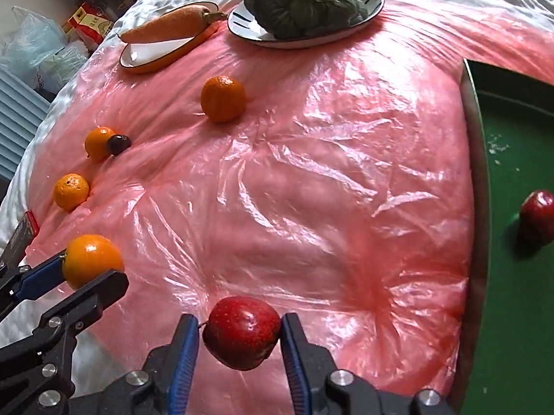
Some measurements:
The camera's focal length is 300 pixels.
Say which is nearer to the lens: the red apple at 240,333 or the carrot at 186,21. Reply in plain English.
The closer one is the red apple.
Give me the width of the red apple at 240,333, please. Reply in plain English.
2.7 cm, roughly.
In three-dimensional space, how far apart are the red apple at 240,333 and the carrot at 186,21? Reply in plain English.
That's roughly 39.8 cm.
